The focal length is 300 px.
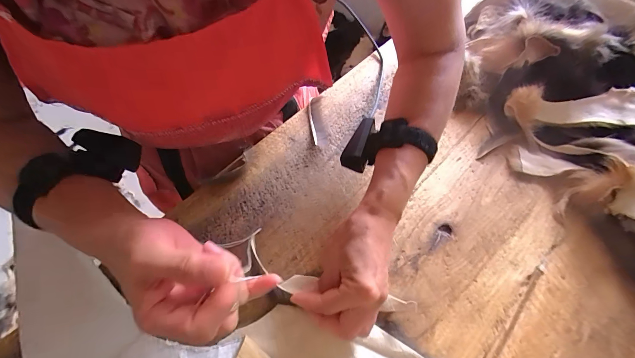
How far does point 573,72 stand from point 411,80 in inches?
11.53

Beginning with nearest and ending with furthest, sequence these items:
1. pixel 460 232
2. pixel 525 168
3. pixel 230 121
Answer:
pixel 230 121
pixel 460 232
pixel 525 168

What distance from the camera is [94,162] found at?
293 millimetres

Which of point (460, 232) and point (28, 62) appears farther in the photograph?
point (460, 232)

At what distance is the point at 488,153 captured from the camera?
0.439 m

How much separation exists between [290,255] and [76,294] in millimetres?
228

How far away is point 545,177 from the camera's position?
41.8 cm

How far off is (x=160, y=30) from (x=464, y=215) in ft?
1.275

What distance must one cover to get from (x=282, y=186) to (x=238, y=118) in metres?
0.129

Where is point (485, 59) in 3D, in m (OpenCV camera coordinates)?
(0.266, -0.187, 0.469)

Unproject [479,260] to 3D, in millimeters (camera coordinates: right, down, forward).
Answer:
(200, 101, 367)

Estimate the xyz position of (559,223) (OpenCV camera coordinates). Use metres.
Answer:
(0.319, 0.058, 0.393)

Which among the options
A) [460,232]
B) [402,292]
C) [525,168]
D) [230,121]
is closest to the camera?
[230,121]

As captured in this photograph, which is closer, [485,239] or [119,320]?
[119,320]

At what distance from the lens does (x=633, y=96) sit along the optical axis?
40.4cm

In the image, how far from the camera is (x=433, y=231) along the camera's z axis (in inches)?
15.05

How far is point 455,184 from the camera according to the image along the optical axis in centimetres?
41.5

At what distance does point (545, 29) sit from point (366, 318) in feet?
1.556

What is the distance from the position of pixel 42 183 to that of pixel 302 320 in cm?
27.4

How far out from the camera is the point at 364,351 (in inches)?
11.99

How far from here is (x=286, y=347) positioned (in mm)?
302

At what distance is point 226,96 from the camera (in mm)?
272

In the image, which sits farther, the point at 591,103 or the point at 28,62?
the point at 591,103
